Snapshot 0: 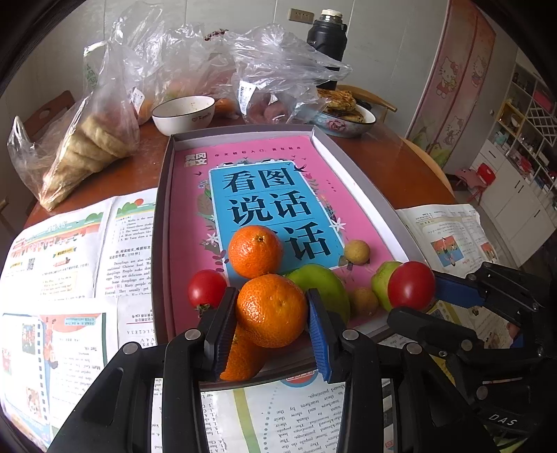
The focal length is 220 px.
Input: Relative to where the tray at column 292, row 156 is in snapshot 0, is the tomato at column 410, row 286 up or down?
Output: Down.
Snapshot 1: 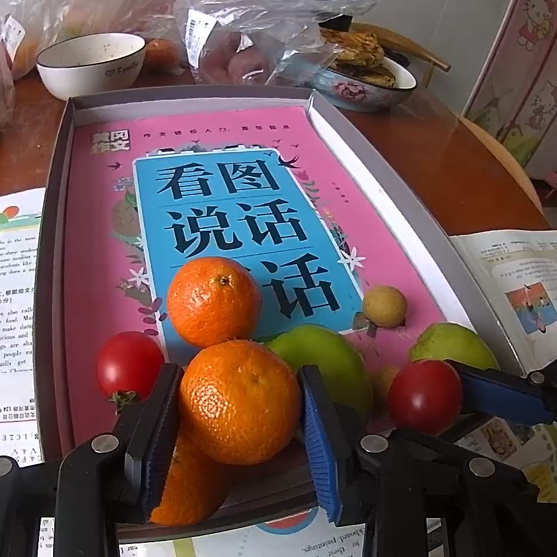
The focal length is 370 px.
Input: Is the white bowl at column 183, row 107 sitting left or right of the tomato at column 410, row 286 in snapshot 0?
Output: Left.
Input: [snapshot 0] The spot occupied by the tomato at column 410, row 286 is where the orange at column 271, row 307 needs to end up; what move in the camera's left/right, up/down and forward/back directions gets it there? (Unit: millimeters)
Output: 75mm right, 6mm up, 1mm back.
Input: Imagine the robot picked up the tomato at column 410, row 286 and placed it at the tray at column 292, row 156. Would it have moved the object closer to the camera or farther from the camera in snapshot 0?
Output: Farther.
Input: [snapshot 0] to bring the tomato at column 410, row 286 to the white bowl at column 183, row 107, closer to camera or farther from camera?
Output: Farther.
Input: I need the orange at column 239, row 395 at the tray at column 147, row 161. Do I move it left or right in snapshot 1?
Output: Left.
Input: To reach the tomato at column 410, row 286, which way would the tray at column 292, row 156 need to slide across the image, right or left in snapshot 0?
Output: Right.
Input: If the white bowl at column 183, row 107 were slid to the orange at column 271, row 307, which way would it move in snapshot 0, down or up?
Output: Down.
